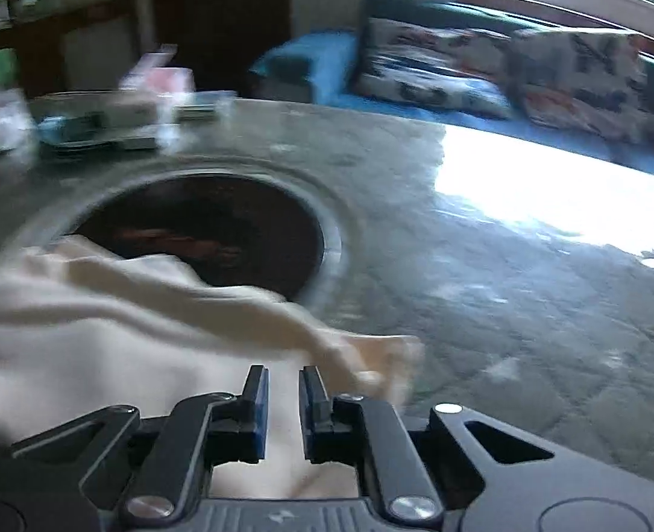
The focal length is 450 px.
Q1. Which of pixel column 66, row 397 and pixel column 132, row 119 is at the front, depth-wise?
A1. pixel column 66, row 397

Q2. What's the camera's distance to pixel column 638, row 441 in inches? Number only.
A2. 7.5

Q3. Measure the straight-line distance from pixel column 132, row 119 to pixel column 638, row 441. In inches, please. Number only.
A3. 22.2

Q4. How far apart, point to point, are pixel column 383, row 117 and pixel column 577, row 12 in inches? Number only.
A4. 86.4

Q5. For my depth test, please say which of pixel column 577, row 12 and pixel column 575, row 301 is the farther object.
A5. pixel column 577, row 12

Q6. Taking 8.6 inches as the threshold, is pixel column 383, row 117 beyond it from the camera?
A6. Yes

Q7. is the camera less than 4.6 inches away from pixel column 556, row 300
A7. No

Q8. How far is pixel column 66, row 397 away from pixel column 556, row 300 in inches? Number only.
A8. 11.5

